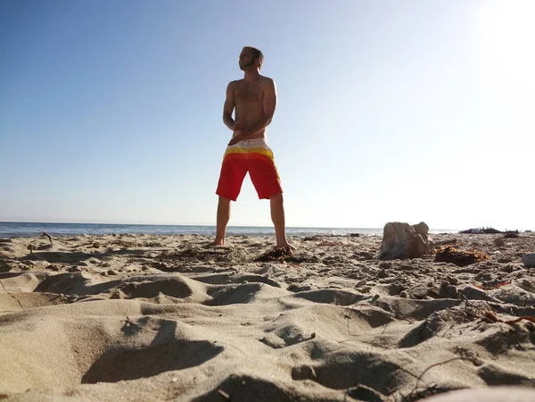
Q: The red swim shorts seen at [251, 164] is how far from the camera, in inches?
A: ~169.8 in
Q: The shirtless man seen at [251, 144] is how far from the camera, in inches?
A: ~171.2 in
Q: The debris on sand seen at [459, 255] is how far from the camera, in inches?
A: ~142.4 in
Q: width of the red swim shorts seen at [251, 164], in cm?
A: ~53.9 cm
